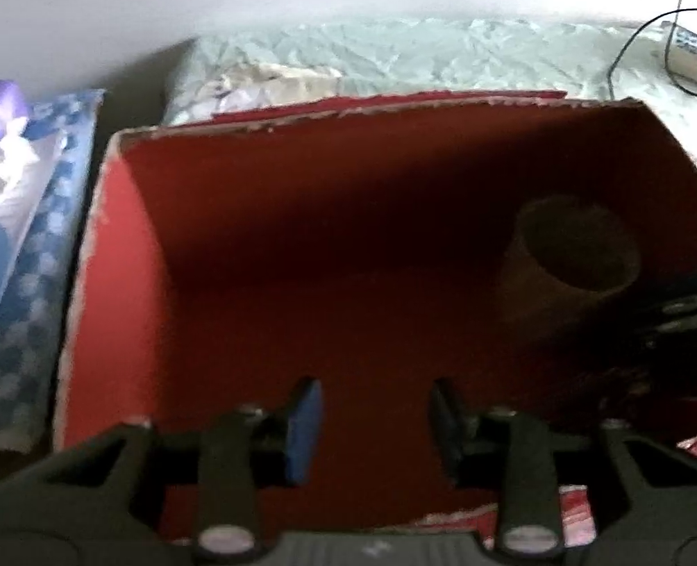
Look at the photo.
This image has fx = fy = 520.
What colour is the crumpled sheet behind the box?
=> The crumpled sheet is pale green.
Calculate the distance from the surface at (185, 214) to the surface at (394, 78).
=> 11.9 inches
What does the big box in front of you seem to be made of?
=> The box seems to be made of cardboard.
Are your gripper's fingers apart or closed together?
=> Apart
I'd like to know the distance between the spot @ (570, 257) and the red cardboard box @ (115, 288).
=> 10.4 inches
